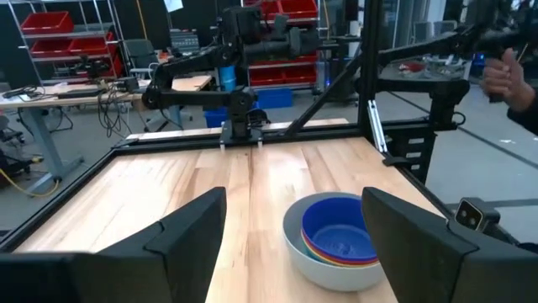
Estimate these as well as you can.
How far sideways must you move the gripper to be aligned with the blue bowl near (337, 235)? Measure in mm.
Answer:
85 right
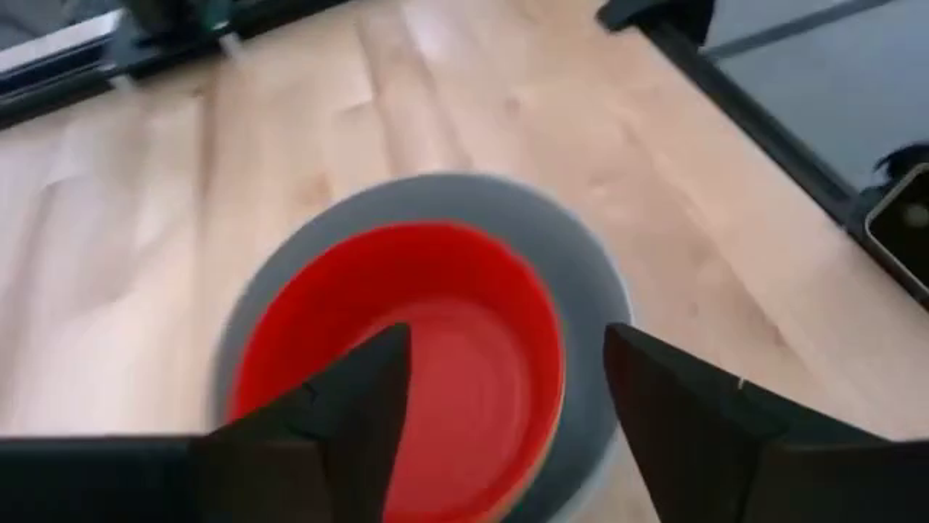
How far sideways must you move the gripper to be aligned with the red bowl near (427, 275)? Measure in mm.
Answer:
28 left
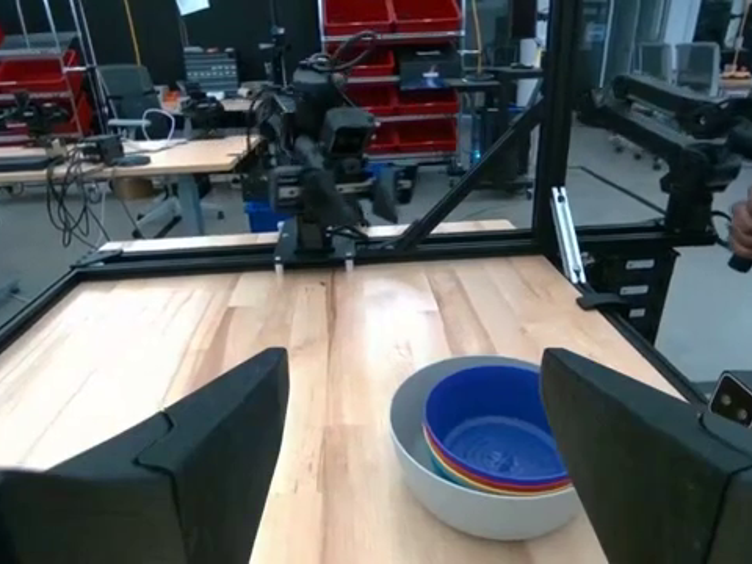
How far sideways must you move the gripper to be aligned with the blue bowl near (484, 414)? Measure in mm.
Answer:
81 right
